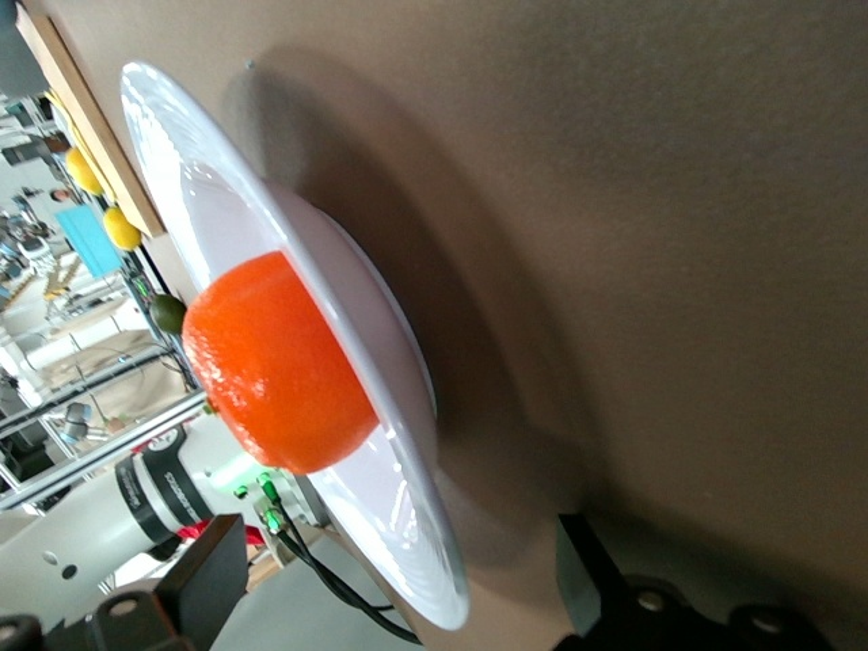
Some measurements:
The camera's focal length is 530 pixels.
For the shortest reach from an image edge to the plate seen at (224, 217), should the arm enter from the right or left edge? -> Left.
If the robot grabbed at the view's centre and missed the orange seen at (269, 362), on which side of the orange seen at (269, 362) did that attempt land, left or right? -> Right.
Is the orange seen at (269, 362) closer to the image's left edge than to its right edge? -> Yes.
